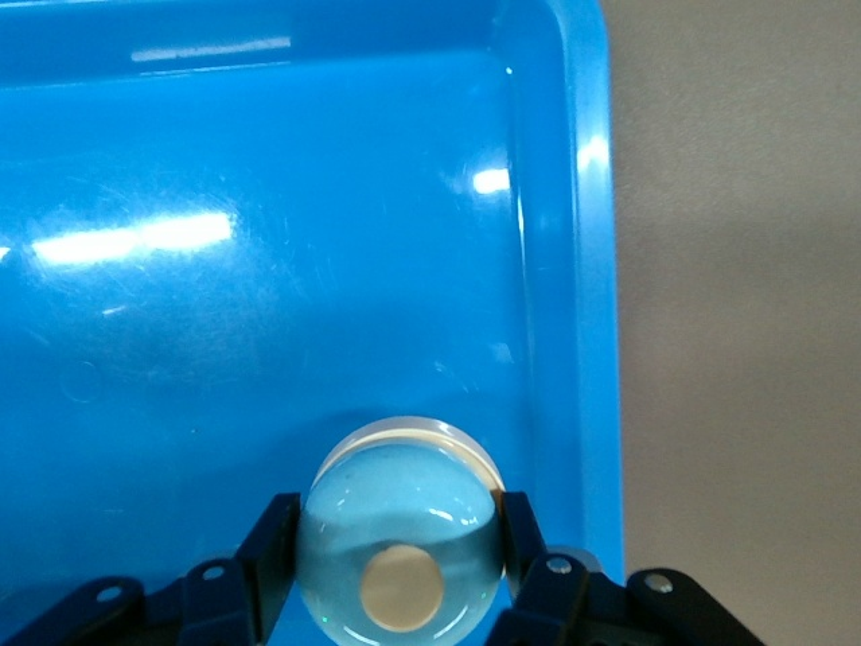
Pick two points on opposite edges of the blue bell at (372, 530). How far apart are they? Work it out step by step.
True size ≈ 5.3 cm
Opposite edges: (297, 530), (501, 530)
Size in the image = 501 − 297 = 204 px
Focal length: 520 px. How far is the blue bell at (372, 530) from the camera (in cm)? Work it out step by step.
Depth = focal length × true size ÷ size in the image = 520 × 5.3 ÷ 204 = 13.5 cm
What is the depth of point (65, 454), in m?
0.203
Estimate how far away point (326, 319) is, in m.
0.196
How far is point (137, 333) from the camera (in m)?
0.197
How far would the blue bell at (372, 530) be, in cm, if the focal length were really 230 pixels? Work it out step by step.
Depth = focal length × true size ÷ size in the image = 230 × 5.3 ÷ 204 = 6.0 cm
